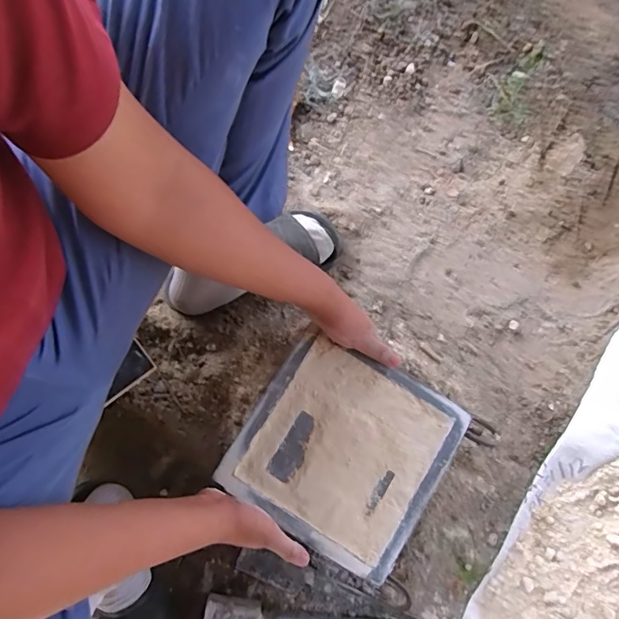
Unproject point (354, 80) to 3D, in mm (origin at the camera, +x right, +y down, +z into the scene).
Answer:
(77, -402, 846)

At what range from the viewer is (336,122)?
2.721 ft

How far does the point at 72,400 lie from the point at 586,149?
34.73 inches

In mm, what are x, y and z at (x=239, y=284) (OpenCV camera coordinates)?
(-73, -25, 475)

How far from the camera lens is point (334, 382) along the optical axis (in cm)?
59.0

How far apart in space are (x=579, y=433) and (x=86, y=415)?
2.255ft

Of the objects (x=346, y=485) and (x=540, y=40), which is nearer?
(x=346, y=485)

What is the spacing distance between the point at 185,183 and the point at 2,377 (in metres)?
0.196

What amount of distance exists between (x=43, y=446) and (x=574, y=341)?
30.36 inches

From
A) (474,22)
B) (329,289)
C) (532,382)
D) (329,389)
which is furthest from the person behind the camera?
(474,22)

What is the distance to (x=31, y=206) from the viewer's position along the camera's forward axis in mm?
326

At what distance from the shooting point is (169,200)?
1.189ft

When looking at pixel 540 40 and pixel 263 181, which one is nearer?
pixel 263 181

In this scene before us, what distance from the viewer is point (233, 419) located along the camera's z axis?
69.3 cm

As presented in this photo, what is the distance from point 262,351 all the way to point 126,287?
307 millimetres

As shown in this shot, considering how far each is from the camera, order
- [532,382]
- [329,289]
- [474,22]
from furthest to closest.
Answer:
[474,22] → [532,382] → [329,289]

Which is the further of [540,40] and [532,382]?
[540,40]

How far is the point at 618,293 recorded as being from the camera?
78.7 centimetres

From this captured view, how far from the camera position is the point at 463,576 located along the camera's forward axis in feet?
2.185

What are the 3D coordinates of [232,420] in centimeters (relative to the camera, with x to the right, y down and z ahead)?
(-11.9, 17.2, 69.2)

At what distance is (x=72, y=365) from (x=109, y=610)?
342 mm

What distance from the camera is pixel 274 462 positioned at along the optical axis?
55.3 cm

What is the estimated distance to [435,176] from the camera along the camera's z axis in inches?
32.17
